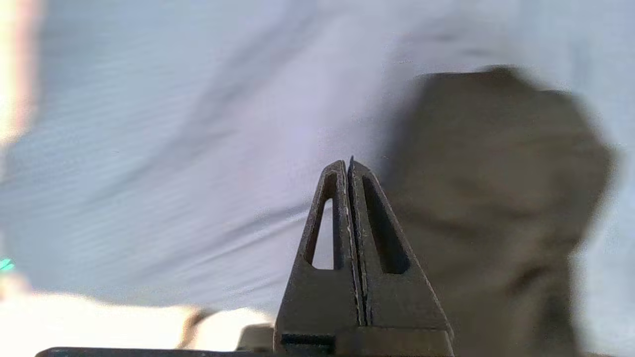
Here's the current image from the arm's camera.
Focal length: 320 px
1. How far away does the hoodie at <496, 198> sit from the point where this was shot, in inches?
14.4 inches
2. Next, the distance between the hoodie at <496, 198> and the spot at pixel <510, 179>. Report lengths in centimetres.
2.8 centimetres
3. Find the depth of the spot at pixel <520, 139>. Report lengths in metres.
0.366 metres
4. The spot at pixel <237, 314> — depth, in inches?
14.7 inches
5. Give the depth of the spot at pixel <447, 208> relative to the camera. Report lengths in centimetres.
35.8 centimetres
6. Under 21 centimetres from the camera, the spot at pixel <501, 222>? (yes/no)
no
